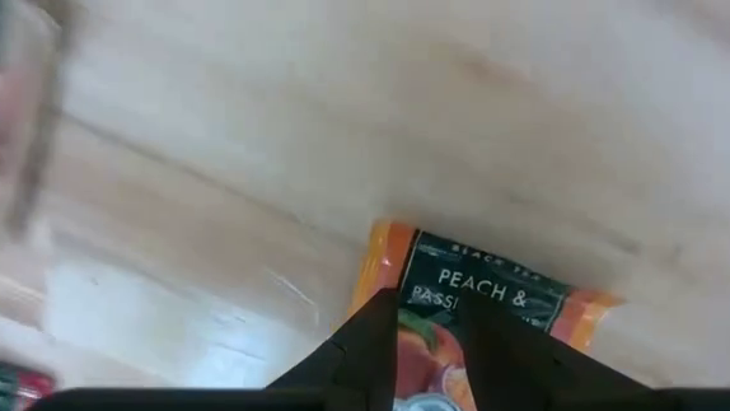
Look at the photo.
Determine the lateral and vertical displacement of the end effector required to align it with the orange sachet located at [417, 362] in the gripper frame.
0.003 m to the left / 0.016 m down.
